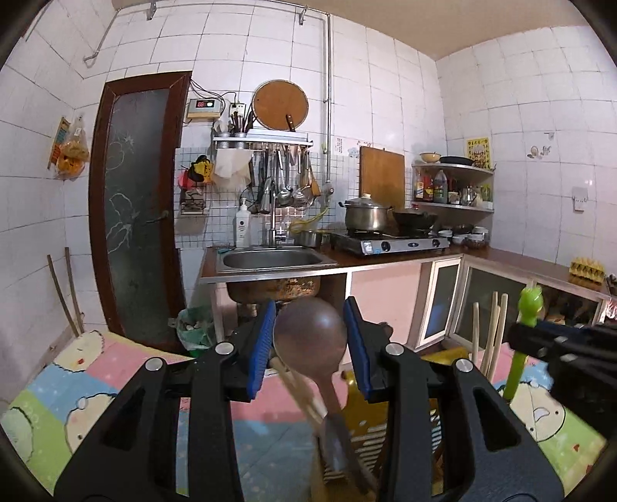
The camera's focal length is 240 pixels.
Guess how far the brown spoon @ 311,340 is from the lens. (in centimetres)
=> 10 cm
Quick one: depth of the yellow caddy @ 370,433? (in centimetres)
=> 14 cm
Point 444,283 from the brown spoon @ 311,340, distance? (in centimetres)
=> 150 cm
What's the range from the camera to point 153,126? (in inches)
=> 42 in
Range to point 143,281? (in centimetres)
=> 122 cm
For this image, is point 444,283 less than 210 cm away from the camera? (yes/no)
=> yes
